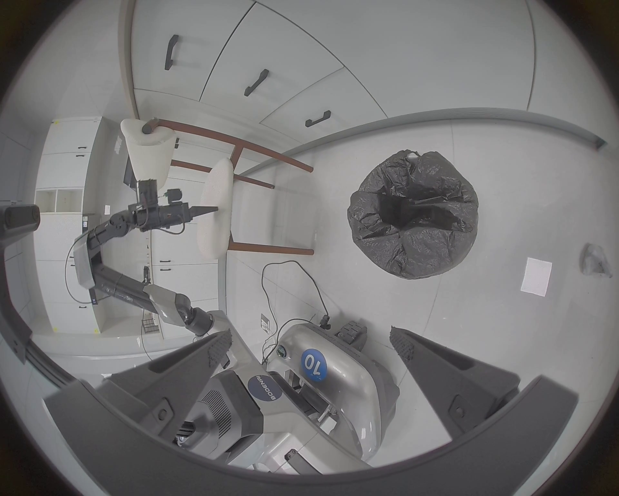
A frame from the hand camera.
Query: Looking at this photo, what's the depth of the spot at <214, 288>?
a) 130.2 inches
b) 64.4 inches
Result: b
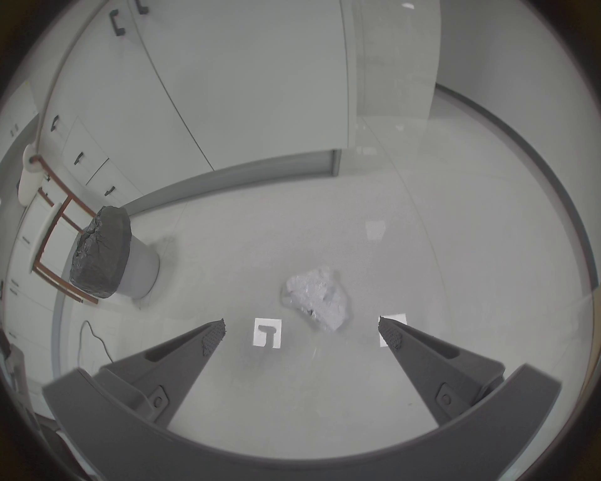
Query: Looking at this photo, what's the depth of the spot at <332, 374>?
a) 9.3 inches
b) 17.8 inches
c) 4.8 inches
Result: a
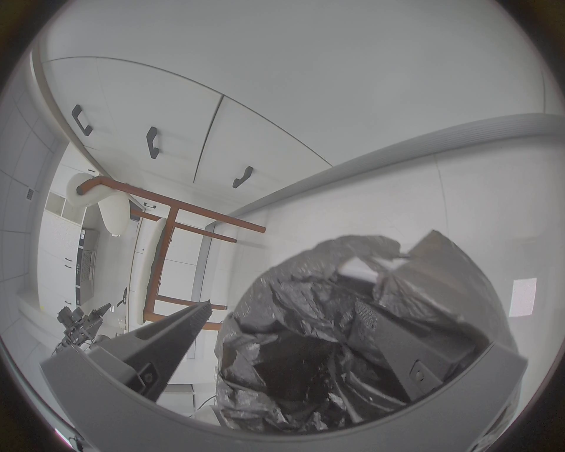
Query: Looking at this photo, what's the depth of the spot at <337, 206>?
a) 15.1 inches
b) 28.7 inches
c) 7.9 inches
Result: a
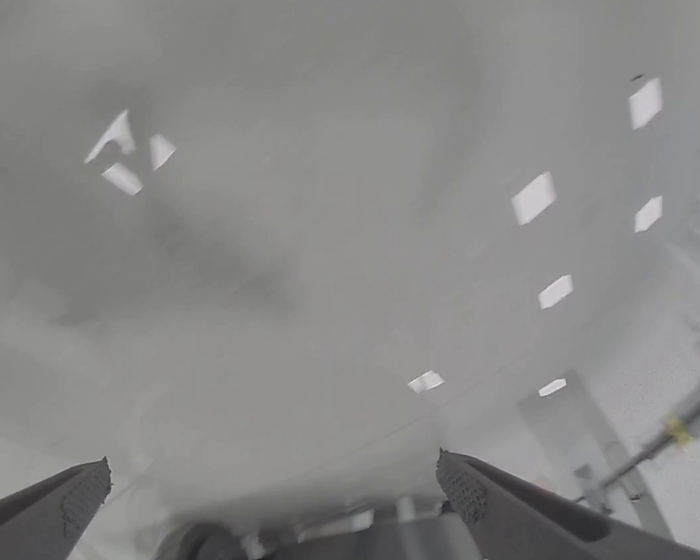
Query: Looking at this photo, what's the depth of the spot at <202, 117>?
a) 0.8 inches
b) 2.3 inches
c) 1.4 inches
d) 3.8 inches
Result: d
